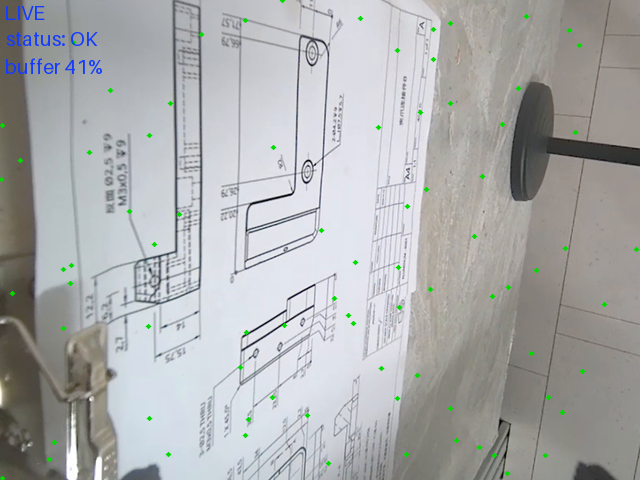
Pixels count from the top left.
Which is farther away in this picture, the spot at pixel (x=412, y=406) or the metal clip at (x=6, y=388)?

spot at pixel (x=412, y=406)

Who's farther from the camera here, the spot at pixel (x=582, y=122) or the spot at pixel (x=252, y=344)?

spot at pixel (x=582, y=122)

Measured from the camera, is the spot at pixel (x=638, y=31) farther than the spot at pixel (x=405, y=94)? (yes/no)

yes

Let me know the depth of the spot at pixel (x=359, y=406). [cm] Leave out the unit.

26.4

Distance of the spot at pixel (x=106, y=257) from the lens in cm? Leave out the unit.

12.6

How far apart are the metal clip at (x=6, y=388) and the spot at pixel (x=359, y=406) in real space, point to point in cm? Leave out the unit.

18.0

